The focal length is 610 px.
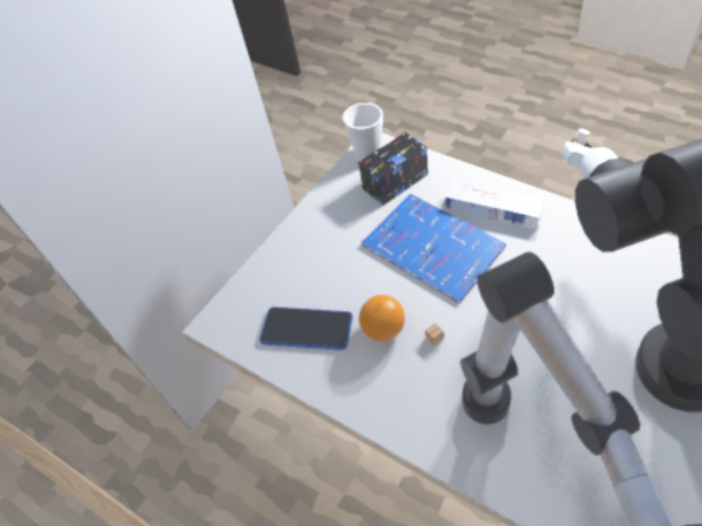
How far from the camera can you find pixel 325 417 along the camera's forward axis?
97.8 centimetres

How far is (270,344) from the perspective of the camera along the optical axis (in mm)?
1051

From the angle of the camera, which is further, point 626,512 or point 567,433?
point 567,433

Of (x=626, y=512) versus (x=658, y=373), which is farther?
(x=658, y=373)

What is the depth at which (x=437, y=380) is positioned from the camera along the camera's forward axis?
0.972m

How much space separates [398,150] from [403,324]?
0.366 meters

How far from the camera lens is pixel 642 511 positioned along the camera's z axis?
67.3 cm

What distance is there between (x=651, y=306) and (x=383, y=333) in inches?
17.85

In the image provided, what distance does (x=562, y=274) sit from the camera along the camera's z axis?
105.4 centimetres

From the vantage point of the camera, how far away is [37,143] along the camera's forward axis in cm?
110.1

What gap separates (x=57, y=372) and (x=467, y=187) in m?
1.525

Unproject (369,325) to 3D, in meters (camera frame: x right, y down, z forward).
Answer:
(0.032, 0.099, 0.983)

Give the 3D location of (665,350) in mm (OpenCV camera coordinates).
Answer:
(465, 130, 876)

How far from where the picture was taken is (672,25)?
2.441 m

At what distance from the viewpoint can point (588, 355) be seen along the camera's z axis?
95.8cm

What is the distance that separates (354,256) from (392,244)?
75 mm

